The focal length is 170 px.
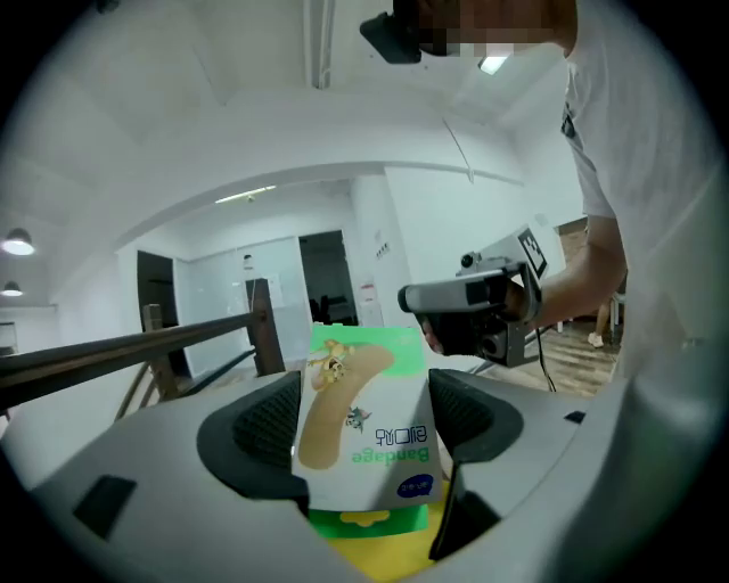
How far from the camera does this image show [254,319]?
110.2 cm

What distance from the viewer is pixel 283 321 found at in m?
3.393

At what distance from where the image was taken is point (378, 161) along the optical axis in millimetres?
1504

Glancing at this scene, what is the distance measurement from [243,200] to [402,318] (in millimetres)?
4177

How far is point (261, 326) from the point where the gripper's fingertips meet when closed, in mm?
1433

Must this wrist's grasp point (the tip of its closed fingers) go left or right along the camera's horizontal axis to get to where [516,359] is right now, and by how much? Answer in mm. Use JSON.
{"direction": "right", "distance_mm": 155}

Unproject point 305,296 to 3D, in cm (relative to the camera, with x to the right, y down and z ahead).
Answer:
(-128.3, 15.5, 350.2)

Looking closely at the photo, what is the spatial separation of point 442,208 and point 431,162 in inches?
22.71

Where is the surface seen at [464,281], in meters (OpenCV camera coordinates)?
(0.082, -0.006, 0.133)

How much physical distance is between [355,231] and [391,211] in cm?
212.4

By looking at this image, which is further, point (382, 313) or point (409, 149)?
point (382, 313)

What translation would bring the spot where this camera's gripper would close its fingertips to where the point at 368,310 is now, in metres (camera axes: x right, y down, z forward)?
(0.020, 0.289, 2.665)

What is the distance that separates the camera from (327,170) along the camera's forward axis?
4.880ft

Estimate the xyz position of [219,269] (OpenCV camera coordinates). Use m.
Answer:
(-3.229, -0.439, 3.081)

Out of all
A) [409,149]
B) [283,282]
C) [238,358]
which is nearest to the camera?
[238,358]

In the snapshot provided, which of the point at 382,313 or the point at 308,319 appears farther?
the point at 308,319

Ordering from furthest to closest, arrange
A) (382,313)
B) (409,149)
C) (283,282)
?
(283,282), (382,313), (409,149)

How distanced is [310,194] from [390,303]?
121.62 inches

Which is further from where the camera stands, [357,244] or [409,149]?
[357,244]

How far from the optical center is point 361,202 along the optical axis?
9.261ft

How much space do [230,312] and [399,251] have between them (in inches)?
144.63

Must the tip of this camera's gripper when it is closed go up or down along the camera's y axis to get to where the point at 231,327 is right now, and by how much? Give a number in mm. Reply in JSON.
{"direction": "down", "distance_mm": 136}

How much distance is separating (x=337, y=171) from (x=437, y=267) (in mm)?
1415

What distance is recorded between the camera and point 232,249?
314.7 cm

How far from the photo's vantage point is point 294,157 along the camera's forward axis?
135.4 centimetres

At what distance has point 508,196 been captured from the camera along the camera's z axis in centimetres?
191.0

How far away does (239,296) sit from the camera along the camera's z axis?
10.448ft
